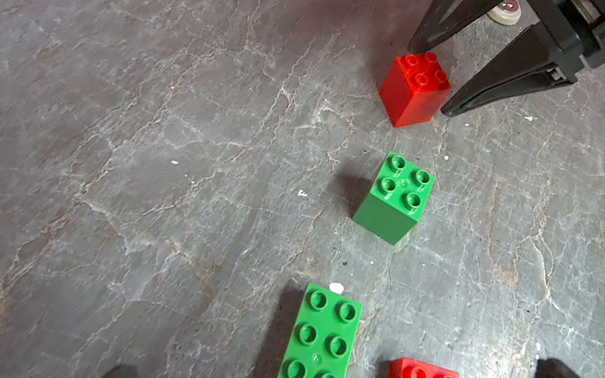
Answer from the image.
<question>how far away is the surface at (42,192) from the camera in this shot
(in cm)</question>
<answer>~23.5 centimetres.</answer>
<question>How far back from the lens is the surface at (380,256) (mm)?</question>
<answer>~250 millimetres.</answer>
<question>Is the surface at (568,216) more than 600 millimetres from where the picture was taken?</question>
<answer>No.</answer>
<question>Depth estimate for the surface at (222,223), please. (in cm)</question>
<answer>~24.3 centimetres.</answer>
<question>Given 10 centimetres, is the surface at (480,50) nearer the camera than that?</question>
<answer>No.</answer>
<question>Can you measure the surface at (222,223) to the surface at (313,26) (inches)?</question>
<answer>~6.8 inches.</answer>
